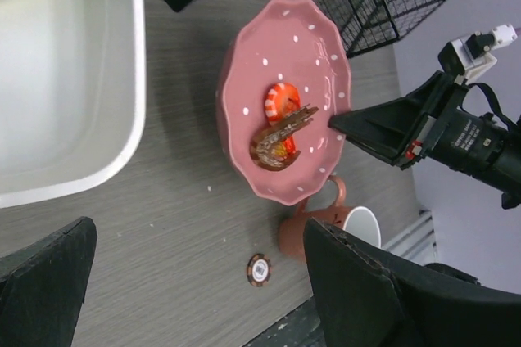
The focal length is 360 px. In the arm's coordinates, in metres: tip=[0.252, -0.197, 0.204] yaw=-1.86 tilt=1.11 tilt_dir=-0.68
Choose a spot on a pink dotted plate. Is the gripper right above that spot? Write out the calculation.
Pink dotted plate: pixel (287, 49)
Going straight down, the gripper lands at: (68, 220)
Offset right in the image ≈ 0.171 m
Offset up in the image ≈ 0.165 m
Image right, in the arm's axes = (cos(yaw), sin(yaw)) = (cos(-1.86), sin(-1.86)) = (-0.285, -0.958)
Image up, in the arm's axes = (-sin(yaw), cos(yaw)) = (0.958, -0.285)
Move = offset right * image right + offset up * image up = 0.171 * (-0.285, -0.958) + 0.165 * (0.958, -0.285) = (0.109, -0.211) m
Target = tip + move = (0.252, -0.197) + (0.109, -0.211) = (0.361, -0.408) m
Length of the move = sqrt(0.109^2 + (-0.211)^2) = 0.237 m
Lined up (within 0.02 m)? 0.237 >= 0.02, so no
